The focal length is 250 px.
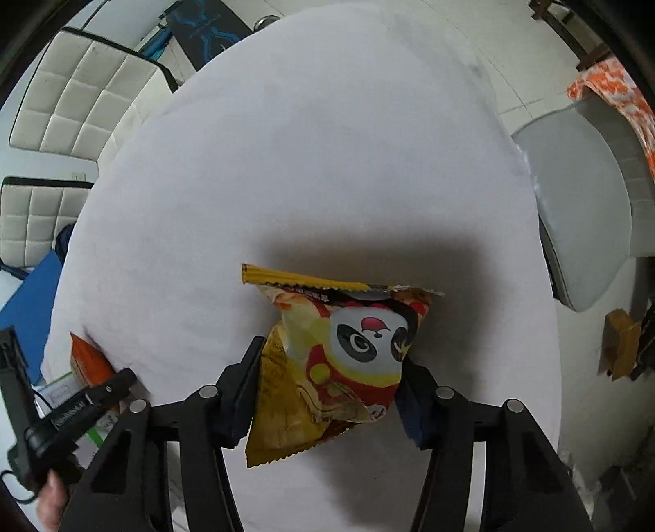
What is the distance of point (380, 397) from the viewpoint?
0.260 ft

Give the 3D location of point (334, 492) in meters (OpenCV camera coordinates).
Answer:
(0.007, 0.178, 0.153)

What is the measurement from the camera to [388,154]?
102mm

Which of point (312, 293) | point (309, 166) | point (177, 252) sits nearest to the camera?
point (312, 293)

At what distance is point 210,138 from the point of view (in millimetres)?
117

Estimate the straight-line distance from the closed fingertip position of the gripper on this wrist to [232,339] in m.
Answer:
0.06

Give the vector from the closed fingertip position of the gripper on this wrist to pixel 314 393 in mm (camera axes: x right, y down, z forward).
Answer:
(-5, 3, -49)

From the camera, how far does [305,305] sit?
0.278 feet

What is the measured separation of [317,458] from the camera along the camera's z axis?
0.14 m

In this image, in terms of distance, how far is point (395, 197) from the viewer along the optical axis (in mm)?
105

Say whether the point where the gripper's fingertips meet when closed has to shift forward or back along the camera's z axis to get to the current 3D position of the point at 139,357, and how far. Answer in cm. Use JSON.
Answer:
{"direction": "forward", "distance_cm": 4.1}

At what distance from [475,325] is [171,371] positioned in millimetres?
207

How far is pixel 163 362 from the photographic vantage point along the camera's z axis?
0.16 metres

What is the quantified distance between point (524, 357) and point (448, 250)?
0.08 meters

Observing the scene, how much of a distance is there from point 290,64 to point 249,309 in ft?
0.45

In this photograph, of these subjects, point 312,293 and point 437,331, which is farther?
point 437,331

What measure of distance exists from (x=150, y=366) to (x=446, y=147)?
255 millimetres

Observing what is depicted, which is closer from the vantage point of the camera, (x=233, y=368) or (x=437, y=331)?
(x=233, y=368)

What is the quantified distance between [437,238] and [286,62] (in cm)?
12.3

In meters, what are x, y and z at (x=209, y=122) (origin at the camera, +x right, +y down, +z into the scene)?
(-0.067, -0.089, 0.115)

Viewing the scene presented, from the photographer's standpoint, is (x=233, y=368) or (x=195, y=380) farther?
(x=195, y=380)

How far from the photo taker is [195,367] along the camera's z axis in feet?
0.50

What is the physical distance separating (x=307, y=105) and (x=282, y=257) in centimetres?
7.8

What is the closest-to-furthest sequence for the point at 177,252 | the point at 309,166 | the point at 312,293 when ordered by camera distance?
the point at 312,293 < the point at 309,166 < the point at 177,252

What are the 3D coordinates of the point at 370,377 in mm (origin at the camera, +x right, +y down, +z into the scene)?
(15, 33, 79)

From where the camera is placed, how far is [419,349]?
4.58 inches

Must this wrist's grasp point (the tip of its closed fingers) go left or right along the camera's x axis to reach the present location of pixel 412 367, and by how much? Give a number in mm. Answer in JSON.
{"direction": "right", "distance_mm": 33}
